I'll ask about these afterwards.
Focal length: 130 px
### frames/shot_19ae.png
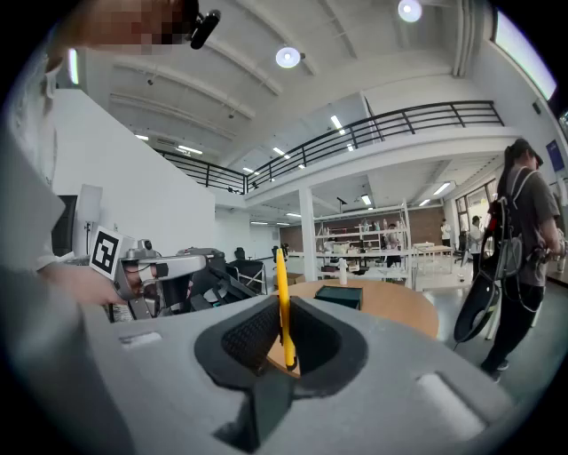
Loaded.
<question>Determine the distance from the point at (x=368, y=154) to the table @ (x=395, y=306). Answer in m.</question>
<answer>around 2.57 meters</answer>
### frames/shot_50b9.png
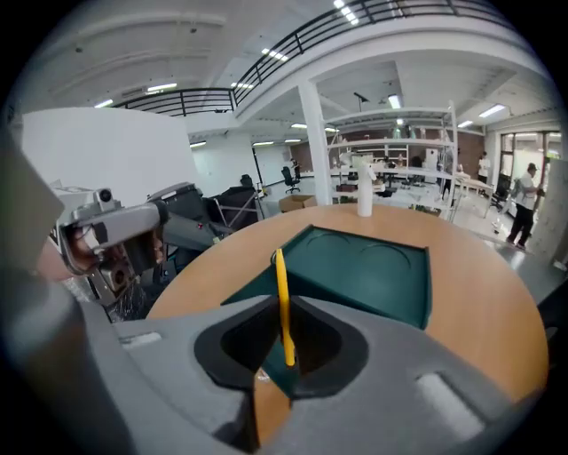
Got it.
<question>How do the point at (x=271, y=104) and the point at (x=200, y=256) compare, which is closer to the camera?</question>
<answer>the point at (x=200, y=256)</answer>
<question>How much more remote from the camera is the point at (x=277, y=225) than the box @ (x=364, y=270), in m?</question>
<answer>around 0.38 meters</answer>
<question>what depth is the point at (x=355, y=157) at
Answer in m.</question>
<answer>around 1.87 meters</answer>
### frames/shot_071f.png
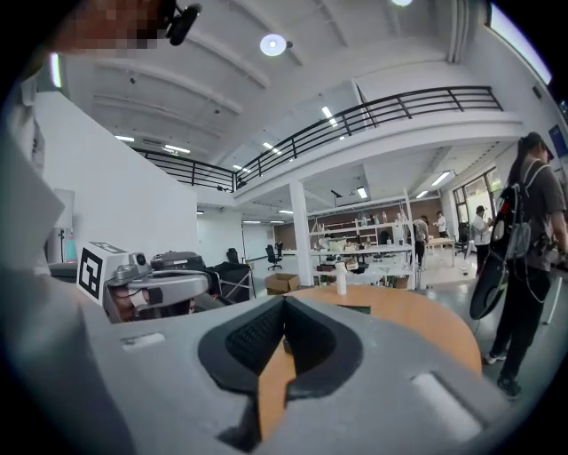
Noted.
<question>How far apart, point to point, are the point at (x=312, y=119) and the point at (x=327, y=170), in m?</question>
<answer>around 3.73 meters</answer>
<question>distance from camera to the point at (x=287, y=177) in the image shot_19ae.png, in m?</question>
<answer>around 3.22 meters</answer>
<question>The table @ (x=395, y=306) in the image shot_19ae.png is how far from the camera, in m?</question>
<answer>around 0.52 meters</answer>
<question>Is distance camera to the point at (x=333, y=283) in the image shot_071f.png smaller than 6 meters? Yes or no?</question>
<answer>yes</answer>
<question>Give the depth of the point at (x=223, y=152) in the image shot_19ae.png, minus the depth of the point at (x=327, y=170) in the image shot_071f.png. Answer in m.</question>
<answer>3.28 meters</answer>
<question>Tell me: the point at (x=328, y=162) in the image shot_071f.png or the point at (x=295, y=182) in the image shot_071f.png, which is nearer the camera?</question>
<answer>the point at (x=328, y=162) in the image shot_071f.png</answer>
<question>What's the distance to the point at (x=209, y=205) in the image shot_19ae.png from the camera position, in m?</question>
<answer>around 2.18 meters</answer>
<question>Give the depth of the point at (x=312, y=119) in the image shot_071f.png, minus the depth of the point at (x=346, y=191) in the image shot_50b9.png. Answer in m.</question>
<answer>2.14 meters</answer>
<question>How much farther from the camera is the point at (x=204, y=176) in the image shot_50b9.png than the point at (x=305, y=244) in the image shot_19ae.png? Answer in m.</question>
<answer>0.71 meters</answer>
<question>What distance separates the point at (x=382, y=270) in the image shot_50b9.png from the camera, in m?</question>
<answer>around 0.16 meters</answer>
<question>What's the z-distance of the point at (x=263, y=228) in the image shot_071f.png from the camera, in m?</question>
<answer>around 6.47 meters</answer>
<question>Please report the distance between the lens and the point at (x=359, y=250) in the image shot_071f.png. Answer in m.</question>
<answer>around 2.20 meters</answer>
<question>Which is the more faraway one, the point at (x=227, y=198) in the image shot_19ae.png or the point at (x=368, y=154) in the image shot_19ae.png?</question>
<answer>the point at (x=227, y=198) in the image shot_19ae.png</answer>
